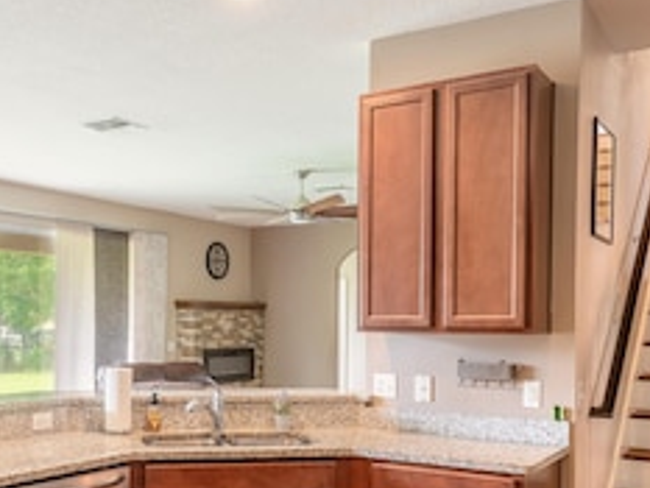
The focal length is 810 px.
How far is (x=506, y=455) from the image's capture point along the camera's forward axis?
125 inches

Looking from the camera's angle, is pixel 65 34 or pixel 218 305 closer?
pixel 65 34

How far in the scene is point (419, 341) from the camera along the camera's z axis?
12.2 feet

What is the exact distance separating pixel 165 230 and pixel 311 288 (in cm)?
201

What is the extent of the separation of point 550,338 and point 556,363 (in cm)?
11

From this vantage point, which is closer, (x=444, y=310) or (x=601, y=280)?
(x=444, y=310)

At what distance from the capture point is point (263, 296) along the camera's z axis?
996 centimetres

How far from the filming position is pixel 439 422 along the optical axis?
3661 mm

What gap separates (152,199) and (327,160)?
2.30 meters

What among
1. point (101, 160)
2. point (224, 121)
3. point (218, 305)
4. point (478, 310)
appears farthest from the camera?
point (218, 305)

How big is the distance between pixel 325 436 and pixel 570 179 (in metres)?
1.51

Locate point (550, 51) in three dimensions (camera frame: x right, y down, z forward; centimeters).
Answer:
(88, -75, 350)

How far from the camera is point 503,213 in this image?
332 cm

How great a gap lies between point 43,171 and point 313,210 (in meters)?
2.37

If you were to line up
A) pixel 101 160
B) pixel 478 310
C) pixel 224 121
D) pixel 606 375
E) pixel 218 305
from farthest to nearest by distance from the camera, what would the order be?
pixel 218 305 > pixel 101 160 > pixel 224 121 > pixel 606 375 > pixel 478 310

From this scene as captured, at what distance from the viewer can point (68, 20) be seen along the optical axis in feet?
10.9

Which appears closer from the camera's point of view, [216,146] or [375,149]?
[375,149]

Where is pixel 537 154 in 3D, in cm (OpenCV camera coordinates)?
(81, -33, 337)

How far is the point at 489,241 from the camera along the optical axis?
3.34 meters

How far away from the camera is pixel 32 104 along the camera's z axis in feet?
14.8

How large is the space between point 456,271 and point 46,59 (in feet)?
7.00

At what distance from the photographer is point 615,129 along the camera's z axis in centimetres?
431

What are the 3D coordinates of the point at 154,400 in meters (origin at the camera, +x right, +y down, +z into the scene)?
(-0.82, 0.75, 3.73)
